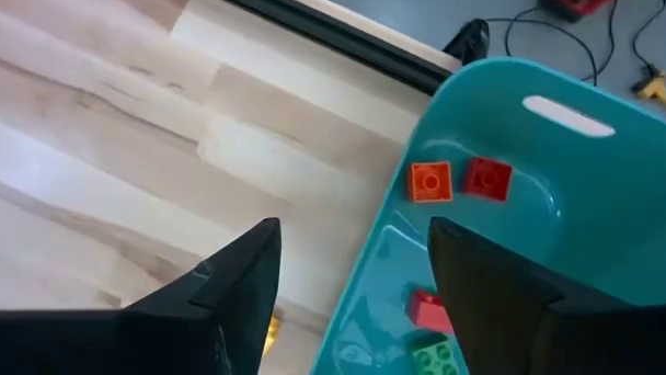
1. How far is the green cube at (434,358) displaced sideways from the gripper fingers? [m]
0.075 m to the right.
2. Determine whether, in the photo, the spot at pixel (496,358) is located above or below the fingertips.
Below.
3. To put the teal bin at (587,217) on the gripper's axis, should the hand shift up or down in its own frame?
Down.
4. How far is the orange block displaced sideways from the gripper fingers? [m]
0.073 m to the right.
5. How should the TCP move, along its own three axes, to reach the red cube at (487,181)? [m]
0.122 m to the right, 0.054 m down and 0.182 m forward.
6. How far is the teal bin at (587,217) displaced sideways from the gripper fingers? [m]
0.200 m to the right.
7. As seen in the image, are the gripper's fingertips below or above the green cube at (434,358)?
Above.
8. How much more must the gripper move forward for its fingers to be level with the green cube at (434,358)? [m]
0.123 m.
